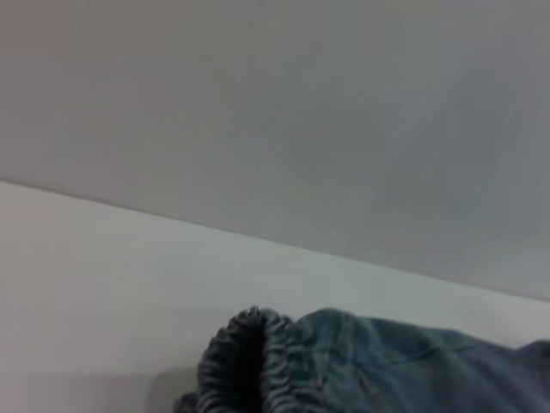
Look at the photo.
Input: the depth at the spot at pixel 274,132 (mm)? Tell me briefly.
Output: The spot at pixel 274,132 sits 418 millimeters from the camera.
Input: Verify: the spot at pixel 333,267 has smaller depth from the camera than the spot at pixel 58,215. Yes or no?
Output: no
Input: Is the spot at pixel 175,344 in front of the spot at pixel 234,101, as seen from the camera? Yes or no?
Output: yes
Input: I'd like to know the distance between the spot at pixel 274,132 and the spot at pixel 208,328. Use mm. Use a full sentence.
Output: Measured in 3D, the distance from the spot at pixel 274,132 to the spot at pixel 208,328 is 164 millimeters.
